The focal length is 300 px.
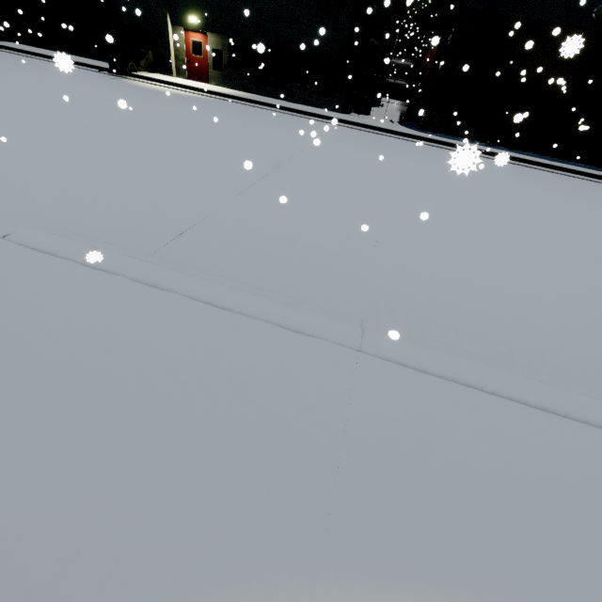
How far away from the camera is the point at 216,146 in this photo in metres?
8.96

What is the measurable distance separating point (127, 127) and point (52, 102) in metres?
3.61

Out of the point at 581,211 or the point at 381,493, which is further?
the point at 581,211

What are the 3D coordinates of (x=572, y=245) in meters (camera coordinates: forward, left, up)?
(6.98, -6.30, 1.30)

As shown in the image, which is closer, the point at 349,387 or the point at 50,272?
the point at 349,387

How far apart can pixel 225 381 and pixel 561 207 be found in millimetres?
11791

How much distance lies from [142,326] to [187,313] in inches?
16.5

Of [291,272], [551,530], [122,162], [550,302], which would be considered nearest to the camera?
[551,530]

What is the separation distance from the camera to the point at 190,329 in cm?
287

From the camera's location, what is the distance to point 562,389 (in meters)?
2.95

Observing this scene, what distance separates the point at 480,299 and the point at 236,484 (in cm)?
426

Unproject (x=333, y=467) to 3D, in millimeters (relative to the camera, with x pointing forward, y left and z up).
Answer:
(2096, -226, -1162)

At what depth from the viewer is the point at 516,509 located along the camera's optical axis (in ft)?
6.77

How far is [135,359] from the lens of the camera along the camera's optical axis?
2.52m

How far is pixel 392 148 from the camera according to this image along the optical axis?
1283cm

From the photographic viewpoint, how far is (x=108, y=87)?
45.9 ft

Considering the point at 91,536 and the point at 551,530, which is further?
the point at 551,530

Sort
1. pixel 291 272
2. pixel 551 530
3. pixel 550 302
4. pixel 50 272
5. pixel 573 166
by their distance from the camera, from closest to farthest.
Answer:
1. pixel 551 530
2. pixel 50 272
3. pixel 291 272
4. pixel 550 302
5. pixel 573 166

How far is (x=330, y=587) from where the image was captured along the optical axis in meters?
1.62

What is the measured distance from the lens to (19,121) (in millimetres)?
7965

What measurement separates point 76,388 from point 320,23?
19968mm

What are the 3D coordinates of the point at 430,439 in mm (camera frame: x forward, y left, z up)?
(2375, -1021, -1095)

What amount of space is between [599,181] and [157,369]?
1959cm
